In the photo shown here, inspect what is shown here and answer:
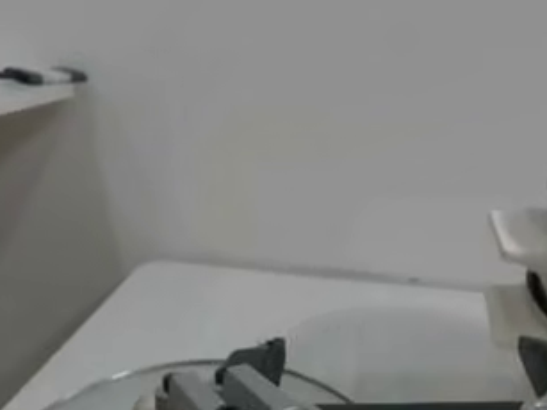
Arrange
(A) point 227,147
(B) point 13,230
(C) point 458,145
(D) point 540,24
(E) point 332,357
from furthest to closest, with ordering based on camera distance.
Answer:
1. (B) point 13,230
2. (A) point 227,147
3. (C) point 458,145
4. (D) point 540,24
5. (E) point 332,357

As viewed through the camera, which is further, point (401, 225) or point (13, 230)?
point (13, 230)

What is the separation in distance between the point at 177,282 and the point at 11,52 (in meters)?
0.343

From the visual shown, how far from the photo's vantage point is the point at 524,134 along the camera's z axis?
2.186ft

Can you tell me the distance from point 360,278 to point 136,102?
35.5cm

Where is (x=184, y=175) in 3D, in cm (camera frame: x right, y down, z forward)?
(-10.8, -3.7, 77.1)

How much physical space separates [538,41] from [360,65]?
0.206 meters

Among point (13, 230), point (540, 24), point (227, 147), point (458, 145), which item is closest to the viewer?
point (540, 24)

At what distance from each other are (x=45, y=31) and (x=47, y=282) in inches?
13.10

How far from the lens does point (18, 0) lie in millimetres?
749

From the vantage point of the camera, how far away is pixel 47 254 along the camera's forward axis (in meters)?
0.846

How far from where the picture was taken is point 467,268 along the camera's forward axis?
0.730 m

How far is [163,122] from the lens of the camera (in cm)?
75.6

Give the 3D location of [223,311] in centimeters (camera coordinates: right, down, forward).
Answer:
(-5.2, 11.8, 67.0)

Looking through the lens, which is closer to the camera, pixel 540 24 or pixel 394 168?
pixel 540 24

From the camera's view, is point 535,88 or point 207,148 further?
point 207,148

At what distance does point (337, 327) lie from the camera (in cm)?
63.6

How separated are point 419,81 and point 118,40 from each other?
1.182ft

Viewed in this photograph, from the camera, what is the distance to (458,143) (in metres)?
0.686

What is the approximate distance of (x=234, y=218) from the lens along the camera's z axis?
0.775 m

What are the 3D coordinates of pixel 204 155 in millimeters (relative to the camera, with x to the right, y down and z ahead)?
(-83, -61, 758)

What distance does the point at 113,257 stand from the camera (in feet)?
2.717

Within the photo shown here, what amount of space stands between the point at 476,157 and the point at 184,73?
1.201 feet
